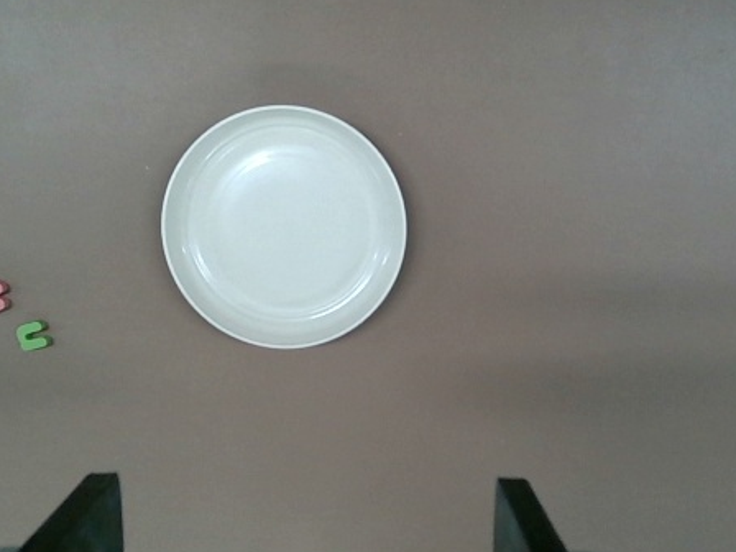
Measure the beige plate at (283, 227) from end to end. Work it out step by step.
Physical size: about 20.1 cm
Endpoints: (161, 227), (408, 227)
Size in the image = 408 - 161 = 247 px
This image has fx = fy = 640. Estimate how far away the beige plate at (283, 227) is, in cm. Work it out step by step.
Depth = focal length * physical size / size in the image = 640 * 20.1 / 247 = 52.1 cm
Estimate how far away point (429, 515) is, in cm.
58.6
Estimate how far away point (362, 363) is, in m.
0.562
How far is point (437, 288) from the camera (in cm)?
54.9
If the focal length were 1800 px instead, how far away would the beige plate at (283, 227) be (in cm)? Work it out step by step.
Depth = focal length * physical size / size in the image = 1800 * 20.1 / 247 = 146.5 cm
